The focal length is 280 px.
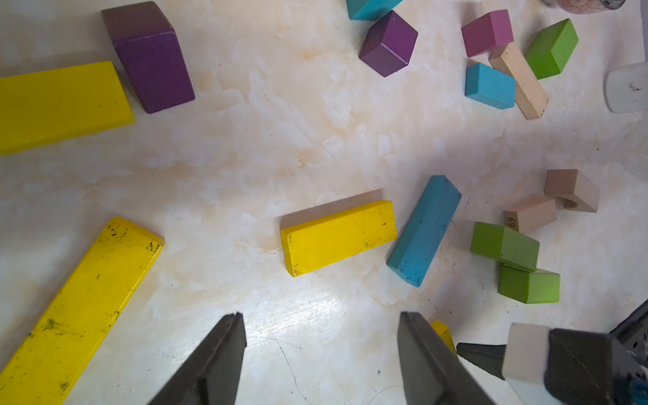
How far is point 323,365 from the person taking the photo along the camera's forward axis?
0.222 m

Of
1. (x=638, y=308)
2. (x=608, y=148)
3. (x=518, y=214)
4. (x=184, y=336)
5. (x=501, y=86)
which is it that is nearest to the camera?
(x=184, y=336)

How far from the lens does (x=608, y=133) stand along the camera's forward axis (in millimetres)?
425

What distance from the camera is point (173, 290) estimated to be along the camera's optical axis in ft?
0.569

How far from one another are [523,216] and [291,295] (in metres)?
0.259

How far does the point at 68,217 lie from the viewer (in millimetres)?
147

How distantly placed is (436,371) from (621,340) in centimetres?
57.1

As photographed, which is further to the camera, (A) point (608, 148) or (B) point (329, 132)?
(A) point (608, 148)

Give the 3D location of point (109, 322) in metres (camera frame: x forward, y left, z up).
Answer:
(0.148, 0.111, -0.057)

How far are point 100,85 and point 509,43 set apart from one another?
35.9 cm

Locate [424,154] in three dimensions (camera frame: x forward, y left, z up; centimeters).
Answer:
(25.9, -9.4, 4.2)

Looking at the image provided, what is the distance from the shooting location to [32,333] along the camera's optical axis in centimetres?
13.5

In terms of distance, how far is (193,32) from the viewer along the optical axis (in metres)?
0.166

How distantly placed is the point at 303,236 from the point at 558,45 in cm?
34.9

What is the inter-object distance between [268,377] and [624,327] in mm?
553

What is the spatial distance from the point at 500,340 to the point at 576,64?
0.362m

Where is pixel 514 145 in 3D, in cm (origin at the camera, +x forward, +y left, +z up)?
(32.0, -21.8, 6.2)

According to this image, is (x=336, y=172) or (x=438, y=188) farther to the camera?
(x=438, y=188)

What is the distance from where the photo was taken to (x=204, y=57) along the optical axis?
0.559 feet

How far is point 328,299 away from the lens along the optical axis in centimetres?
22.2

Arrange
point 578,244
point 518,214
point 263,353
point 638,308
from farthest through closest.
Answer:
point 638,308 → point 578,244 → point 518,214 → point 263,353

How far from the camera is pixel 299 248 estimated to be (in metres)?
0.192
